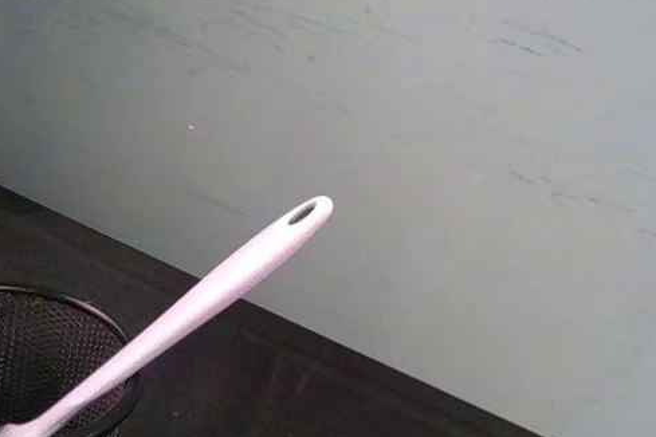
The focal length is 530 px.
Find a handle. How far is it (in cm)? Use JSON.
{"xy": [286, 236], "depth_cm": 17.4}
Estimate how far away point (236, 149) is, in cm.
72.7
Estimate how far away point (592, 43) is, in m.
0.564
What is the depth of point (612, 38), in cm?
55.8
